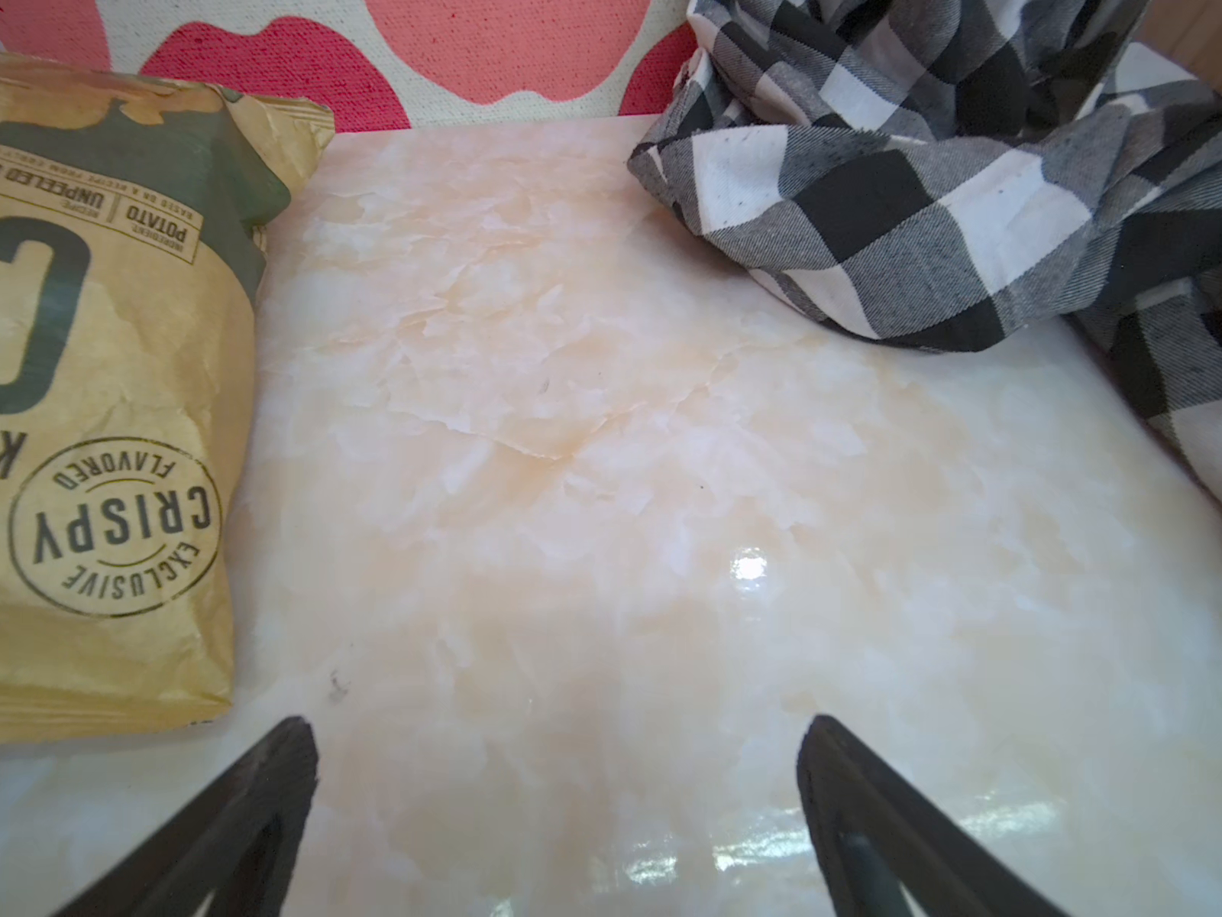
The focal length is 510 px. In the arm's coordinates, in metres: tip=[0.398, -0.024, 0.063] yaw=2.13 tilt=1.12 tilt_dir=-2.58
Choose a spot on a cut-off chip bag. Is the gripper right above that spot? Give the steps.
Cut-off chip bag: at (38, 399)
Spot straight below the gripper: (566, 778)
Error right in the picture: about -0.132 m
Error up in the picture: about 0.071 m
Picture right, in the arm's axes = (cos(yaw), sin(yaw)) = (cos(2.13), sin(2.13)) = (-0.531, 0.848)
Picture up, in the arm's axes = (-sin(yaw), cos(yaw)) = (-0.848, -0.531)
Move = error right * picture right + error up * picture up = -0.132 * (-0.531, 0.848) + 0.071 * (-0.848, -0.531) = (0.010, -0.150) m
Target = tip + move = (0.398, -0.024) + (0.010, -0.150) = (0.408, -0.174) m
Distance to move = sqrt(0.010^2 + (-0.150)^2) = 0.150 m
Lined up (within 0.02 m)? 0.150 >= 0.02, so no
